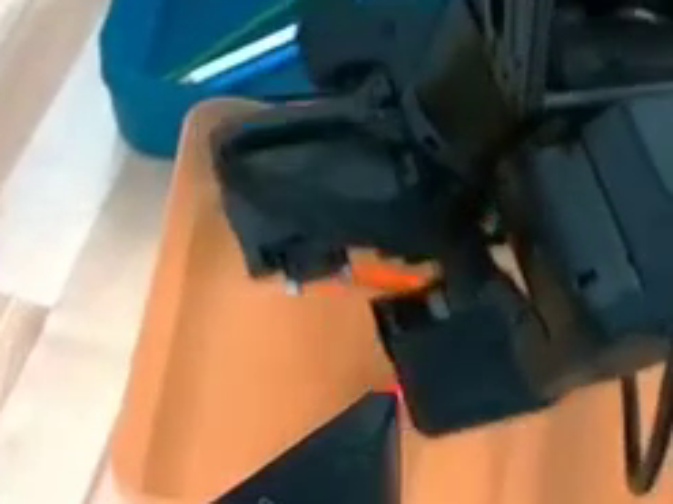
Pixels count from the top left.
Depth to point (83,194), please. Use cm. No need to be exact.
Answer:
Approximately 45 centimetres.
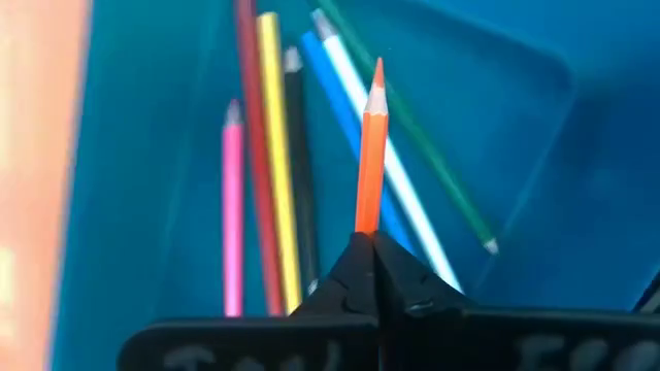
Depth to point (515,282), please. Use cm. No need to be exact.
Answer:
Approximately 17 centimetres.
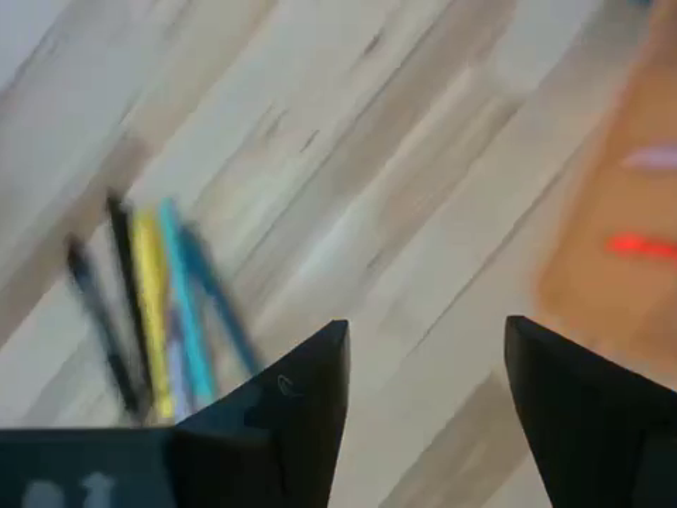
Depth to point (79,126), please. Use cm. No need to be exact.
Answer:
Approximately 35 centimetres.
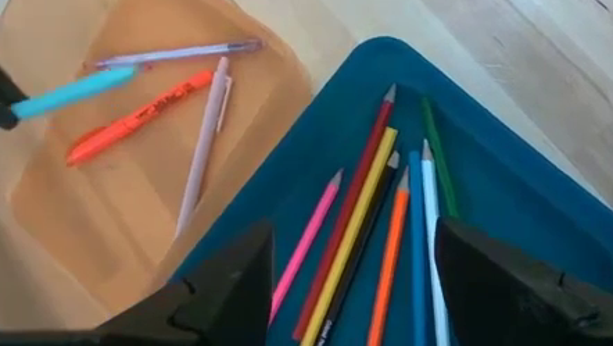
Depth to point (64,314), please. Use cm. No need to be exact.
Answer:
Approximately 35 centimetres.
